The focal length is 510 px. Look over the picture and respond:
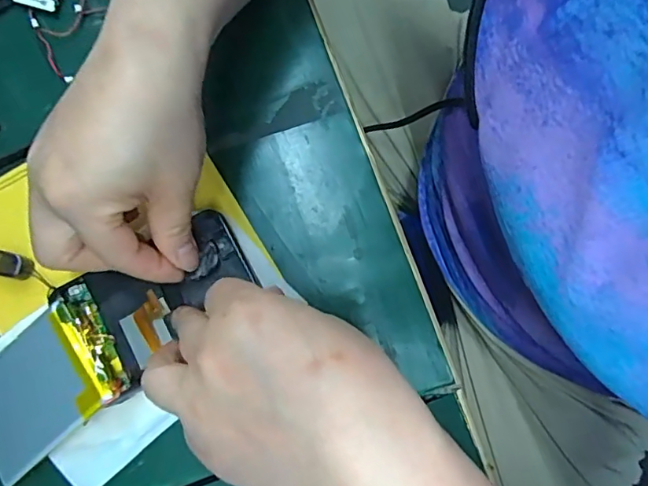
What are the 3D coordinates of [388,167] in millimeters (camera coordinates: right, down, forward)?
(66, -78, 523)

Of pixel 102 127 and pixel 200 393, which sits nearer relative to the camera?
pixel 200 393

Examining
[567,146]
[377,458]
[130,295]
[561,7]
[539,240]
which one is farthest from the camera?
[130,295]

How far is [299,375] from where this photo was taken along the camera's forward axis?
19.1cm

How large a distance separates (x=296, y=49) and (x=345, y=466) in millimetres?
253

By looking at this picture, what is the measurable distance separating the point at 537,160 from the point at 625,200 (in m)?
0.049

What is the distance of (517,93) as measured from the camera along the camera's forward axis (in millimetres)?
250

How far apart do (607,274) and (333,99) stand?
0.185 meters

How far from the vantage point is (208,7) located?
24.5 cm

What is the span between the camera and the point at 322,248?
0.975 feet

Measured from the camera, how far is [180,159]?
241mm

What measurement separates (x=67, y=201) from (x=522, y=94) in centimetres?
21.7

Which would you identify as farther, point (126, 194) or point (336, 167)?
point (336, 167)

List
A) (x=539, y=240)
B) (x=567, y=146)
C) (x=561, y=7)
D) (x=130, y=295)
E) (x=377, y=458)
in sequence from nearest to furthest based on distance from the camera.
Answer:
1. (x=377, y=458)
2. (x=561, y=7)
3. (x=567, y=146)
4. (x=539, y=240)
5. (x=130, y=295)

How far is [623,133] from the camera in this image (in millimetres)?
211

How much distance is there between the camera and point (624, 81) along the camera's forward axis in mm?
207

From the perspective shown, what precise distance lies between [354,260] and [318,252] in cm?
2.2

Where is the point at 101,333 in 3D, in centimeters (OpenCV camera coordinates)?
(-12.3, 5.0, 28.5)

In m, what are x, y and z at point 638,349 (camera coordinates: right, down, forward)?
(0.146, 0.049, 0.230)

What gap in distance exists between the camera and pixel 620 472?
0.425 meters

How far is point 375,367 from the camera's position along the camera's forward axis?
0.197m

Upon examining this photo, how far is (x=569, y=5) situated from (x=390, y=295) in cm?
16.8
